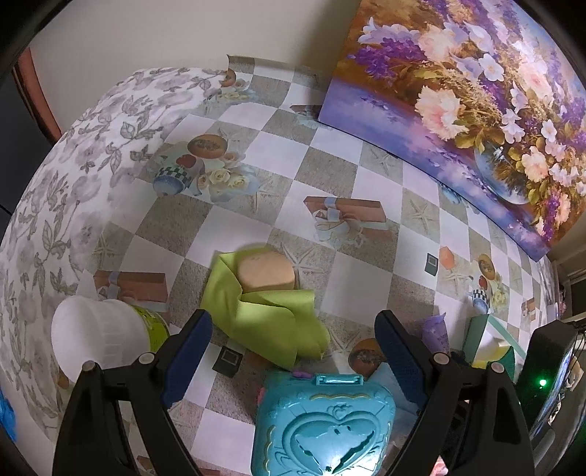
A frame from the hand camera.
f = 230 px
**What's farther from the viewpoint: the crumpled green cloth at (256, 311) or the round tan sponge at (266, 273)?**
The round tan sponge, by depth.

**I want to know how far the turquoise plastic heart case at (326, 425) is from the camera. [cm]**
Around 8.9 cm.

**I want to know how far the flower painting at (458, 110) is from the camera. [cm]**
Roughly 19.1 cm from the viewpoint.

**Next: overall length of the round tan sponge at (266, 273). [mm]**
48 mm or so.

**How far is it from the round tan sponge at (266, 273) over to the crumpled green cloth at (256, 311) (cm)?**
Approximately 4.0 cm.

